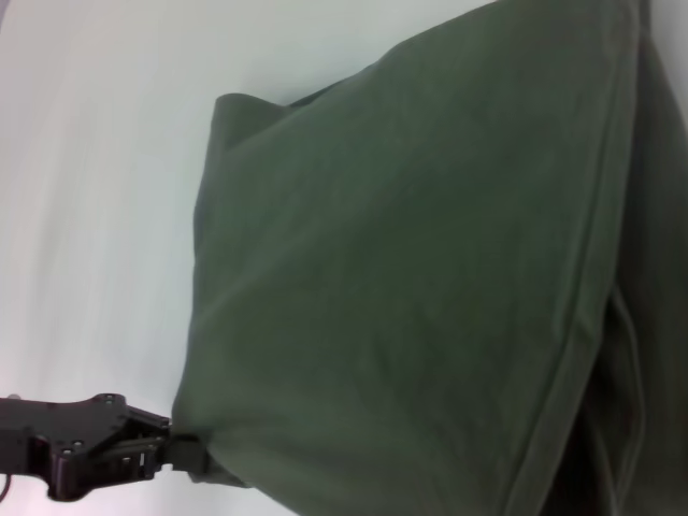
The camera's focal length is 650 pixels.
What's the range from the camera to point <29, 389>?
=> 56.8 centimeters
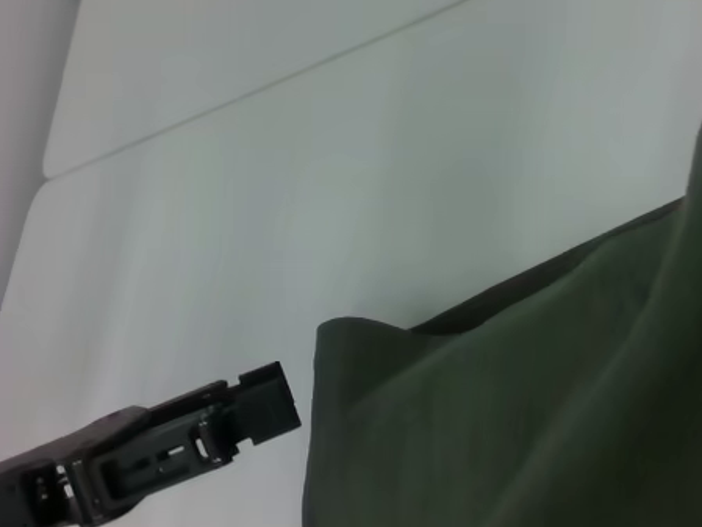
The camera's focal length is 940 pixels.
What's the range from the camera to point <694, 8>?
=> 35.0 centimeters
